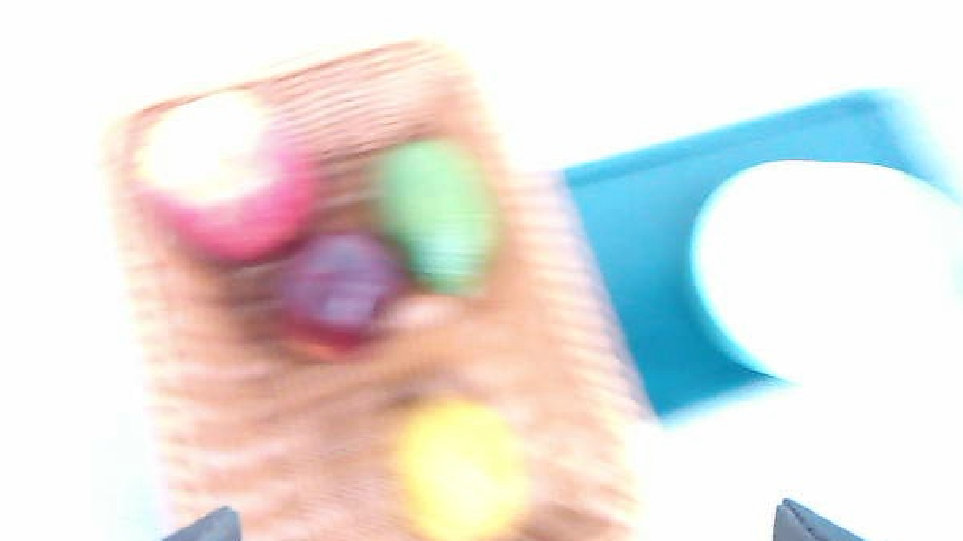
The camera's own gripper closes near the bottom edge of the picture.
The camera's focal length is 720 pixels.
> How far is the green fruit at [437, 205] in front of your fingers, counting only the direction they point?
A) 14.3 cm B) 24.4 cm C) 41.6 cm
B)
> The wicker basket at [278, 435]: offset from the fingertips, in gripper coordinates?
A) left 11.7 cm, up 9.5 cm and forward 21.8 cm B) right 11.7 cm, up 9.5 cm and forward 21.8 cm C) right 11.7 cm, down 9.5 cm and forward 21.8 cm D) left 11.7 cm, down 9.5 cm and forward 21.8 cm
D)
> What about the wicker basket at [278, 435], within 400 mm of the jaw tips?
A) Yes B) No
A)
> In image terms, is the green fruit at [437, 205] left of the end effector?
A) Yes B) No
A)
